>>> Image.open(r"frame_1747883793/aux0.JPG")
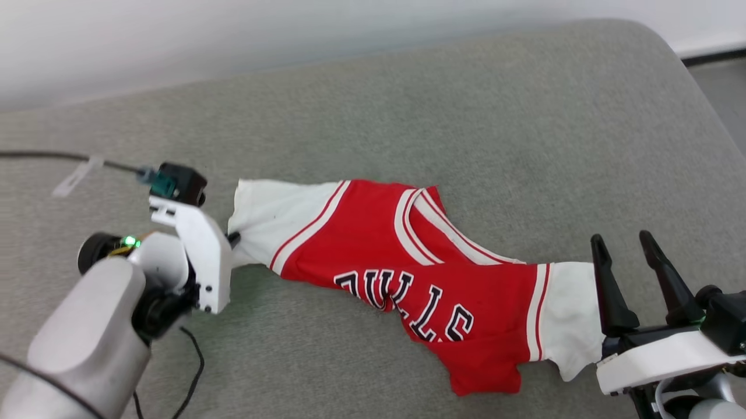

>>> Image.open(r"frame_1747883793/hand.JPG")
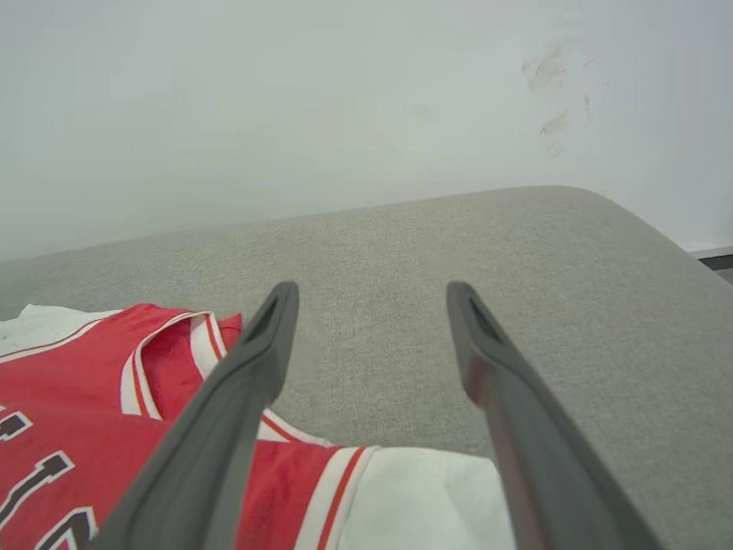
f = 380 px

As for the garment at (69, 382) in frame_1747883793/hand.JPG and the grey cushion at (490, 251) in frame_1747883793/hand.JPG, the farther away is the grey cushion.
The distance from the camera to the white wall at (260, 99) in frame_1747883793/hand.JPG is 21.9 inches.
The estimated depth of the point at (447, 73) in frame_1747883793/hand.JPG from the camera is 21.8 inches.
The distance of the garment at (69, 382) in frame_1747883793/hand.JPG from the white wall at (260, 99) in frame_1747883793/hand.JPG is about 18.3 inches.
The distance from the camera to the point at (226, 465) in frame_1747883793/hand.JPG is 2.5 inches.
